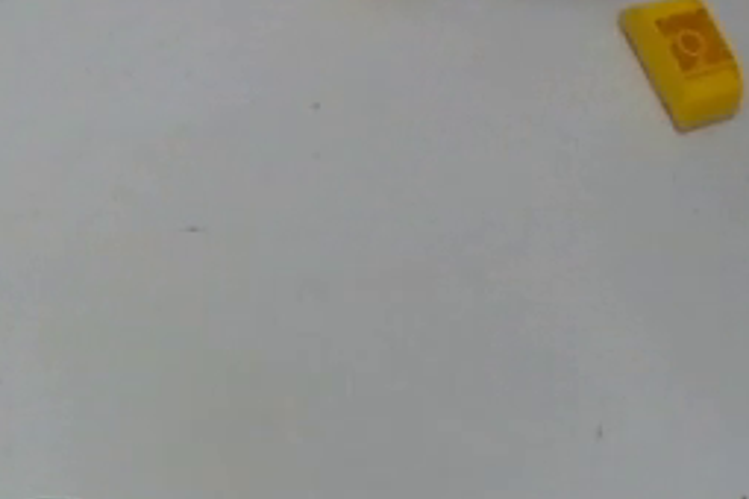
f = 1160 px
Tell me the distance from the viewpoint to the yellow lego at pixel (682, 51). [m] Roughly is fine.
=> 0.51 m
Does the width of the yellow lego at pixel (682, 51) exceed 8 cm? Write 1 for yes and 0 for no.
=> 0
